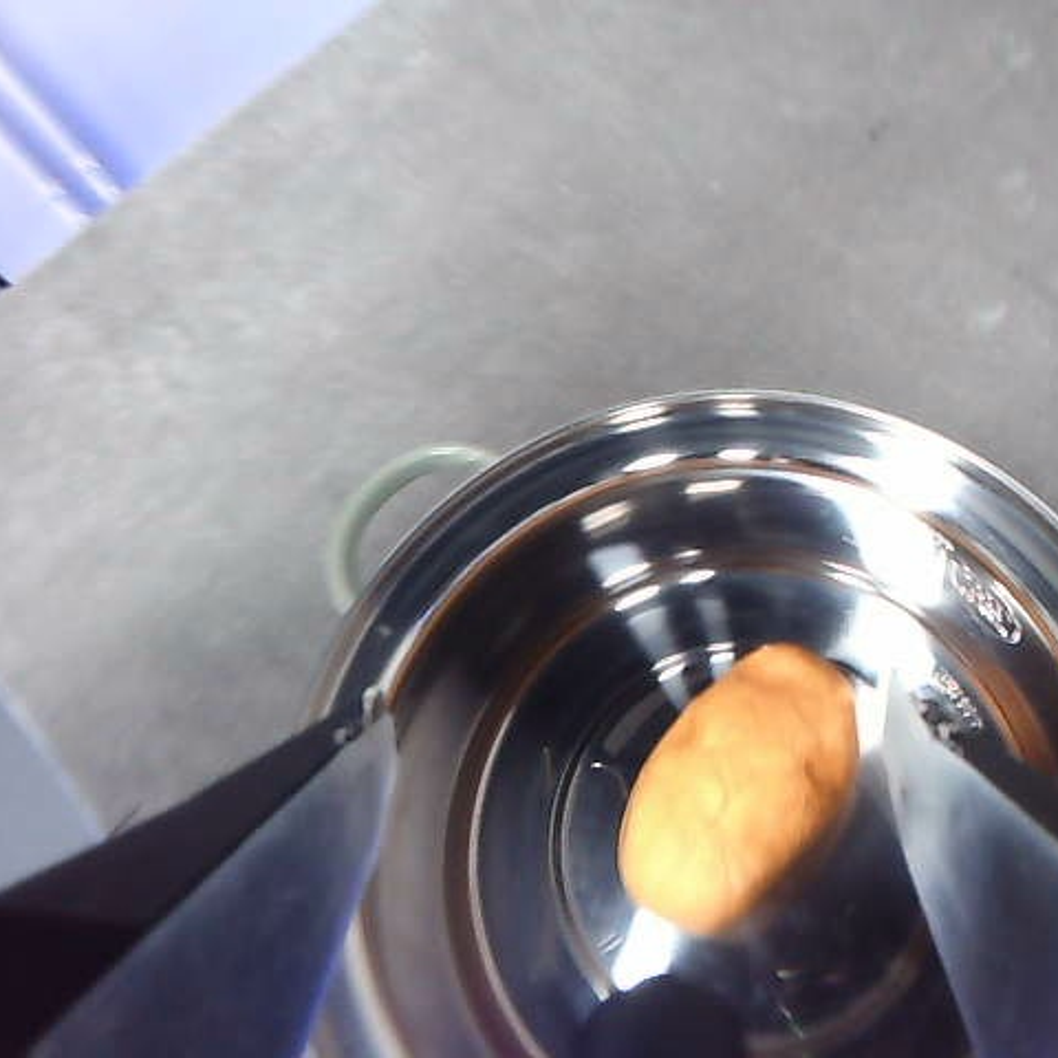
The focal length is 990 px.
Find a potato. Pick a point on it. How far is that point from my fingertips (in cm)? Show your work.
Where the fingertips would meet: pixel (642, 717), depth ≈ 13.4 cm
Potato: pixel (741, 785), depth ≈ 28.5 cm
Forward = object depth - fingertip depth = 28.5 - 13.4 = 15.1 cm
Right of the fingertips ≈ 2.8 cm
Down from the fingertips ≈ 4.9 cm
Distance = sqrt(forward^2 + right^2 + down^2) = sqrt(15.1^2 + 2.8^2 + 4.9^2) = 16.1 cm
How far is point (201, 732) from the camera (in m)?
0.443
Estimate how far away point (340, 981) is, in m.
0.261
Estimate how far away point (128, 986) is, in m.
0.073
